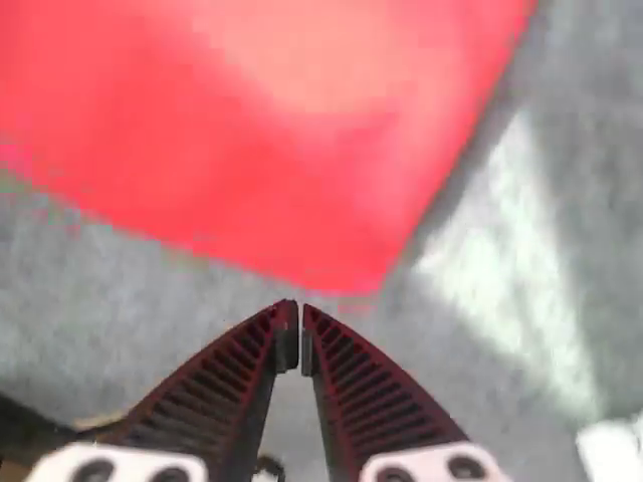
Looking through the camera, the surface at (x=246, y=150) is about 6.4 inches away.
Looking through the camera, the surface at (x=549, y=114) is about 6.2 inches away.
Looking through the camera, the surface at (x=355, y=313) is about 7.7 inches away.
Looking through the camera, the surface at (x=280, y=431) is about 9.0 inches away.
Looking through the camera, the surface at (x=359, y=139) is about 6.3 inches away.
